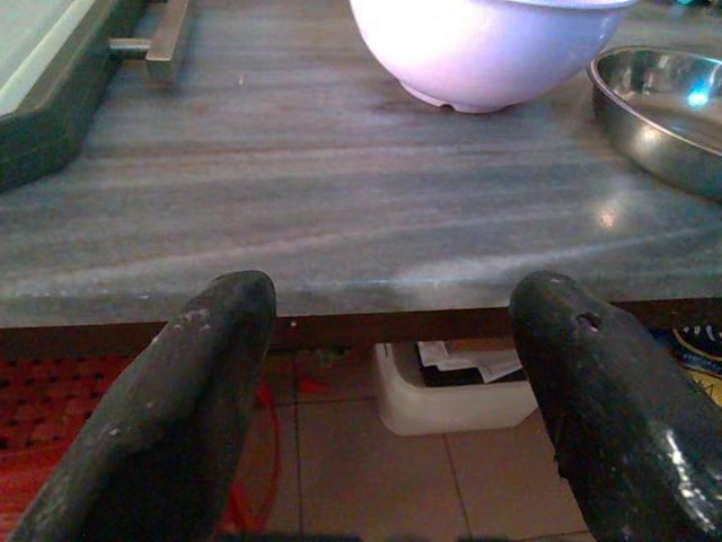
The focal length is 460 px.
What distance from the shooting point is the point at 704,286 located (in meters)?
0.183

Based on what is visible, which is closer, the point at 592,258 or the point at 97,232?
the point at 97,232

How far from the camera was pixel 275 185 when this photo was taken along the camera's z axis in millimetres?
183

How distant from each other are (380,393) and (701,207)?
2.151 ft

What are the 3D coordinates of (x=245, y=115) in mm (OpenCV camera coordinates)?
(-58, -75, 217)

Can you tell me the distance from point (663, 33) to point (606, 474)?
19.18 inches

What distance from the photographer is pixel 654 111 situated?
0.875ft

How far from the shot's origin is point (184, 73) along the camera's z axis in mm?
237

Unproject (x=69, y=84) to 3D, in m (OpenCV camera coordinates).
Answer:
(-0.119, -0.075, 0.180)

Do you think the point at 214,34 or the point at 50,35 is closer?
the point at 50,35

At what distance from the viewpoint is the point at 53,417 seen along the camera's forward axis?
0.337 meters

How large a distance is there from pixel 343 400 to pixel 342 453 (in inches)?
4.01

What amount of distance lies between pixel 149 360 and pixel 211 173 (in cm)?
13.4

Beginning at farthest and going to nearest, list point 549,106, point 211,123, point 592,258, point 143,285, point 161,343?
point 549,106
point 211,123
point 592,258
point 143,285
point 161,343

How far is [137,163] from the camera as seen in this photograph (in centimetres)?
18.2

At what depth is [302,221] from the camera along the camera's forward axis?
0.171 metres

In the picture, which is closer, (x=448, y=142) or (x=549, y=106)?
(x=448, y=142)

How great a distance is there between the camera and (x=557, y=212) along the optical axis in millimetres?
194

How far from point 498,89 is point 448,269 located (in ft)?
0.338

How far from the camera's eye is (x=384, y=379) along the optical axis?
74.7cm

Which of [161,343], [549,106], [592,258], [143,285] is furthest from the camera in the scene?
[549,106]

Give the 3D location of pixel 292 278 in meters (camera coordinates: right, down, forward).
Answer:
(-0.025, 0.002, 0.151)

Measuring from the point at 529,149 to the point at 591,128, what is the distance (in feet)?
0.167
